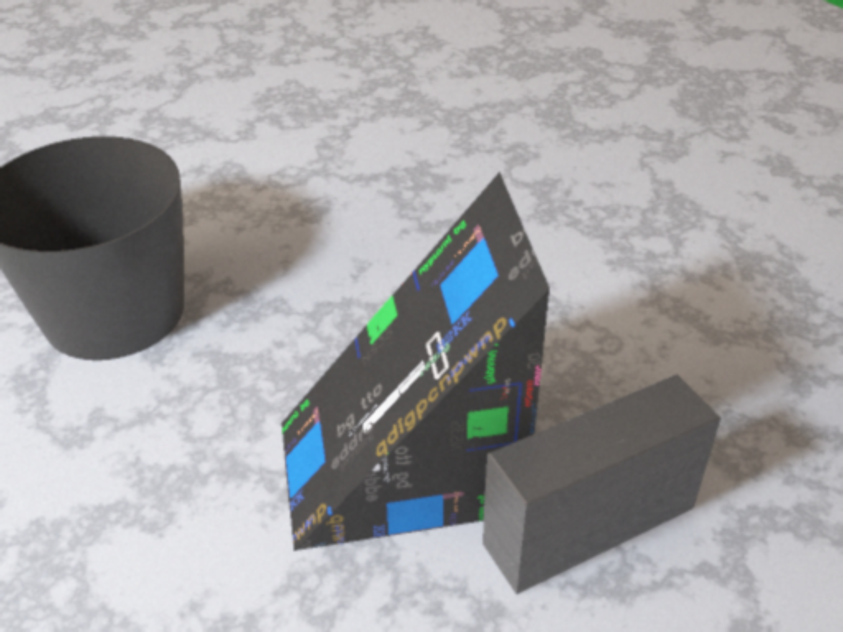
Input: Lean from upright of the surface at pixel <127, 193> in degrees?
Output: 8 deg
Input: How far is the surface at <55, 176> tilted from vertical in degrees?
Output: 7 deg
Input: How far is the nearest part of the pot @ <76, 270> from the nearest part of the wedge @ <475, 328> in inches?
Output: 4 inches
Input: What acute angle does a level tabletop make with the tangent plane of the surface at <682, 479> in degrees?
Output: 90 deg
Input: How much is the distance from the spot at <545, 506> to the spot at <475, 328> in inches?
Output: 3 inches
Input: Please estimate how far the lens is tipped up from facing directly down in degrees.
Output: 48 deg
